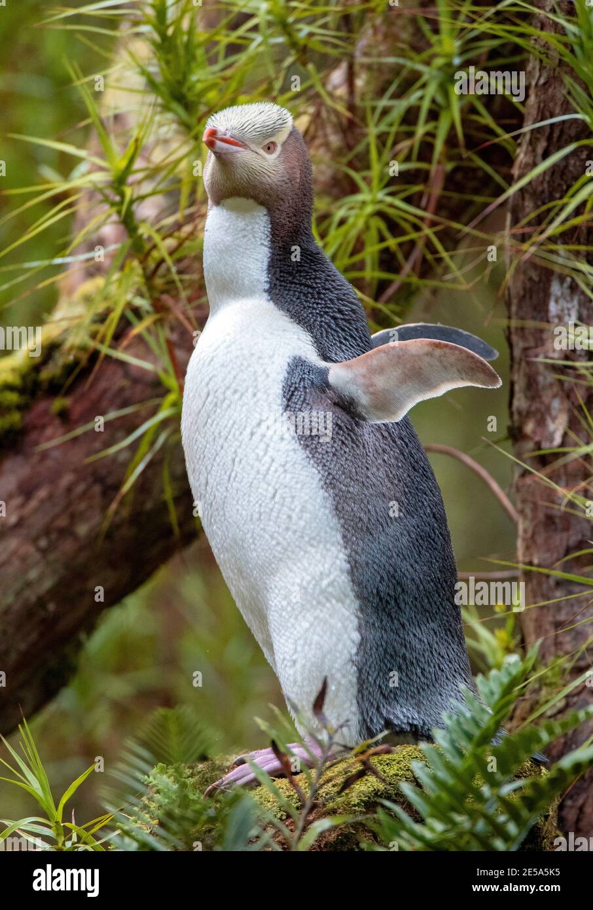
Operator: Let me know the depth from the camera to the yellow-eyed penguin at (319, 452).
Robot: 145.0cm
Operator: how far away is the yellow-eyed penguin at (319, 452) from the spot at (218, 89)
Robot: 64.5cm
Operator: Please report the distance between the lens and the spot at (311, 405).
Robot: 145.3cm
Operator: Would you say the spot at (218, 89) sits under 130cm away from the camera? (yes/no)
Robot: no
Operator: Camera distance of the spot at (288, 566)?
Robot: 143.8cm
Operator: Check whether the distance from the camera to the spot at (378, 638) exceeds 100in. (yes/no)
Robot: no
